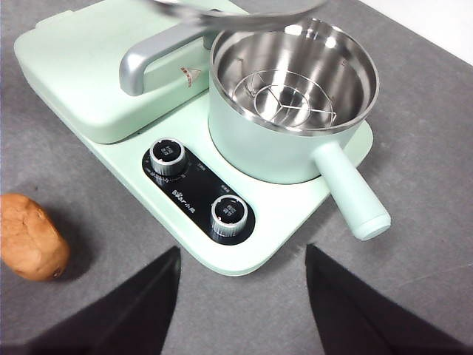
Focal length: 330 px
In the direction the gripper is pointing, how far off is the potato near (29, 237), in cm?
15.1 centimeters along the approach axis.
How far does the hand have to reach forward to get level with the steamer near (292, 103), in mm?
Estimated 267 millimeters.
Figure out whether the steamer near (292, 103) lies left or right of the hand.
The answer is right.
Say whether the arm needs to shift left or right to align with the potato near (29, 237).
From what I can see, left.
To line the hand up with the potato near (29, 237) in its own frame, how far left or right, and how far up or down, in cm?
Go 18.7 centimeters left and 8.4 centimeters down.
